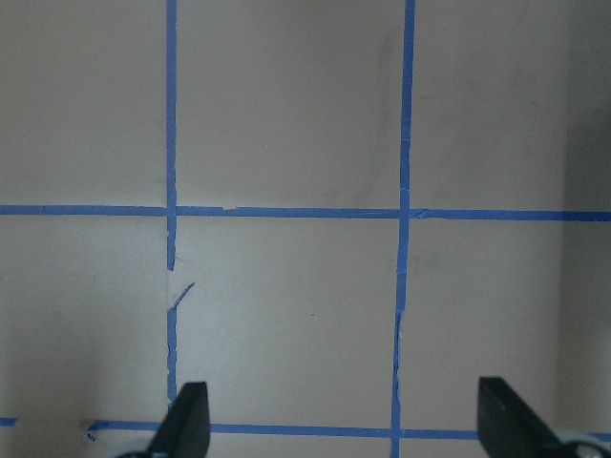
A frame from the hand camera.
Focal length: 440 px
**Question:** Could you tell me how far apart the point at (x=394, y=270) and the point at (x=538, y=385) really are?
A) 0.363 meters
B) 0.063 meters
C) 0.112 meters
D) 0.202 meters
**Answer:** D)

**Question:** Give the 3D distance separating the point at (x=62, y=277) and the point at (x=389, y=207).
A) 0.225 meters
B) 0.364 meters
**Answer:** B)

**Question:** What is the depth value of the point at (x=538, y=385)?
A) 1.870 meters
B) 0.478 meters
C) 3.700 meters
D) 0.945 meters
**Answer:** B)

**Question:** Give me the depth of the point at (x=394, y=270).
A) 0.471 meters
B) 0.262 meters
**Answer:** A)

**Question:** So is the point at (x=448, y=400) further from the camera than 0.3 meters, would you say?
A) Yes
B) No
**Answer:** A)

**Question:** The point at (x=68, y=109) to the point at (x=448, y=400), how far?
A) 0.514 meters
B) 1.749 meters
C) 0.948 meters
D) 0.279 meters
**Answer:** A)

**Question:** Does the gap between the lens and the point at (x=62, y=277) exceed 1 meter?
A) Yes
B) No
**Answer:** B)

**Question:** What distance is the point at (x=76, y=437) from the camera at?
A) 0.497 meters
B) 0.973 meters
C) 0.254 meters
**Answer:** A)

